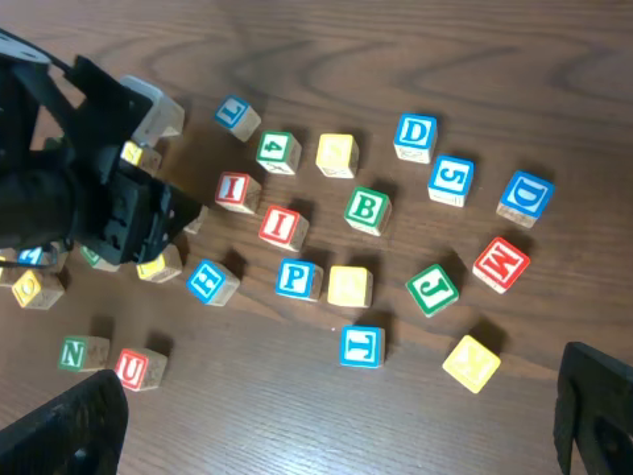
**Question:** How far to the side of the end effector does the block at pixel 503,263 lie? (in m)
**Answer:** right: 0.129

**Question:** Determine whether the yellow cube at pixel 472,363 is positioned to the right of the gripper in the frame.
**Answer:** yes

**Question:** What's the approach distance from the fingertips to the yellow cube at pixel 472,363? (in m) Leave out the unit.
**Answer:** 0.170

